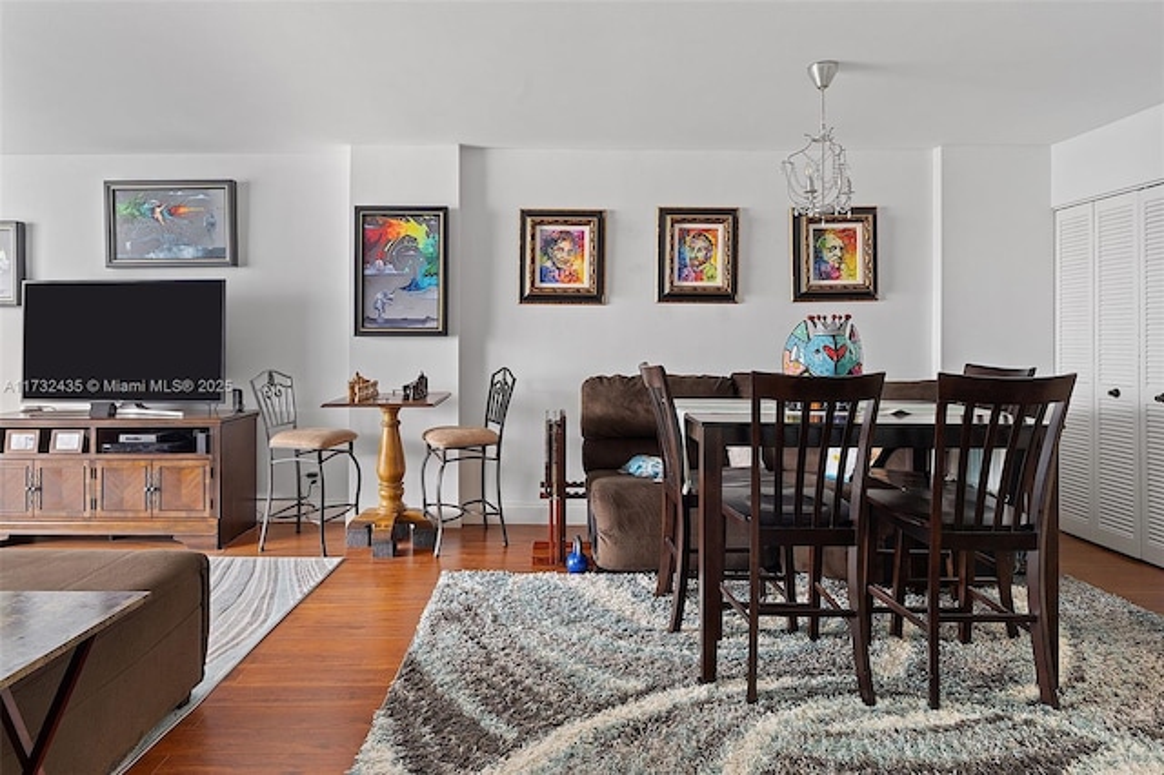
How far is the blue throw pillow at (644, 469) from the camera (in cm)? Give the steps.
Edge pixels: (620, 469), (662, 477)
True size ≈ 23.1 cm
Size in pixels = sqrt((662 - 620)^2 + (477 - 469)^2) = 43 px
Focal length ≈ 730 px
Depth = focal length * true size / size in pixels = 730 * 23.1 / 43 = 392.2 cm
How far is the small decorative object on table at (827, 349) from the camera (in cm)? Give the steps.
Edge pixels: (783, 347), (862, 347)
True size ≈ 29.1 cm
Size in pixels = 862 - 783 = 79 px
Depth = focal length * true size / size in pixels = 730 * 29.1 / 79 = 268.9 cm
